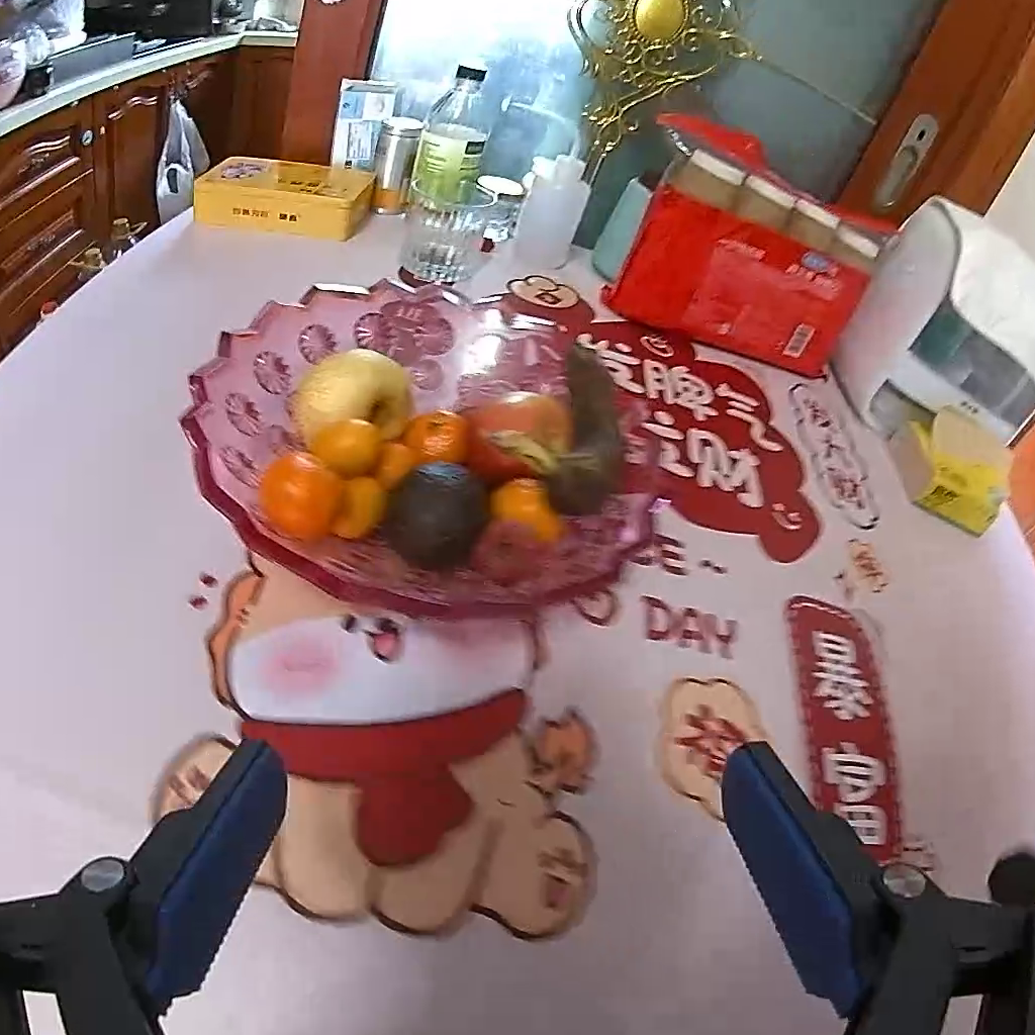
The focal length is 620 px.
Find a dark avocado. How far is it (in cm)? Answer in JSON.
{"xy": [436, 521], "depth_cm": 30.3}
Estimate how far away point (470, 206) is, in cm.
57.1
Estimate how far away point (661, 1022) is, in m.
0.24
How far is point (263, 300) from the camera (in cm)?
47.0
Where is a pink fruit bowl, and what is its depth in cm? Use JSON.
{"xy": [469, 352], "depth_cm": 42.4}
